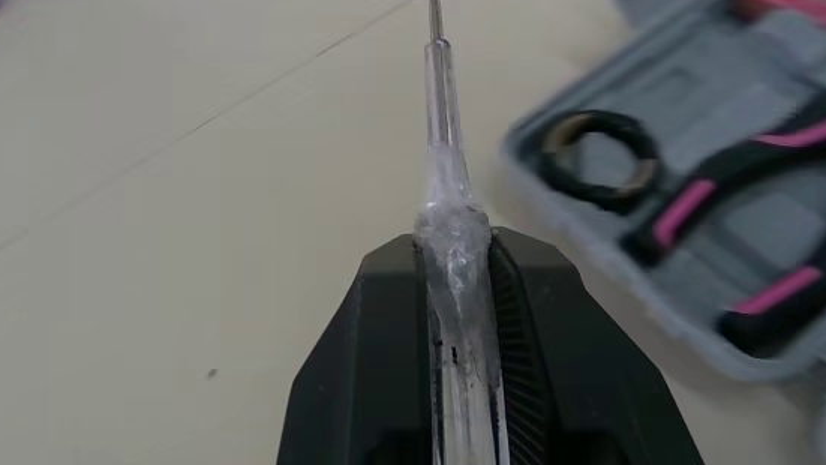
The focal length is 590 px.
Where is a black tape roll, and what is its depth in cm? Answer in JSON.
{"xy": [619, 126], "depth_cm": 22.0}
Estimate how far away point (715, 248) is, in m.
0.188
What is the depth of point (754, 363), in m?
0.159
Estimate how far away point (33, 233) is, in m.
0.268
